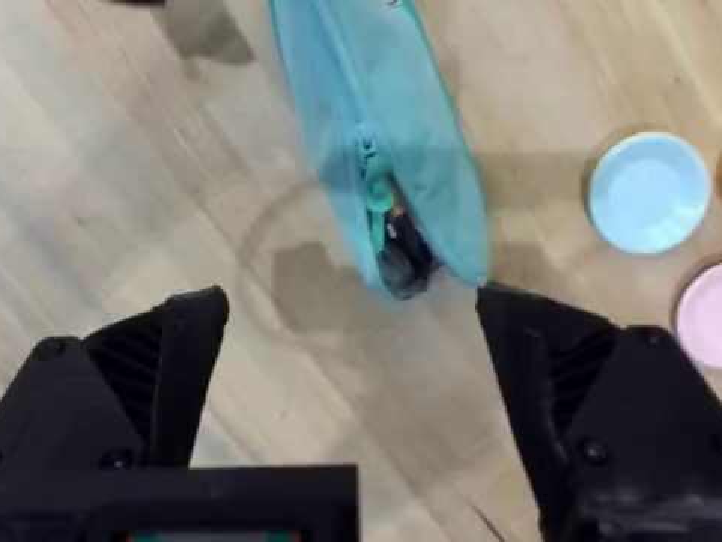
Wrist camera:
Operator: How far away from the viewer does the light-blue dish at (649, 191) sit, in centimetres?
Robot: 36.9 centimetres
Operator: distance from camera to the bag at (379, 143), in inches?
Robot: 11.2 inches
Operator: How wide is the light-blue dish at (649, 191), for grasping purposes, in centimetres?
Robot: 8.2 centimetres
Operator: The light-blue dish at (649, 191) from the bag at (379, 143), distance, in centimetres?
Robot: 20.4 centimetres
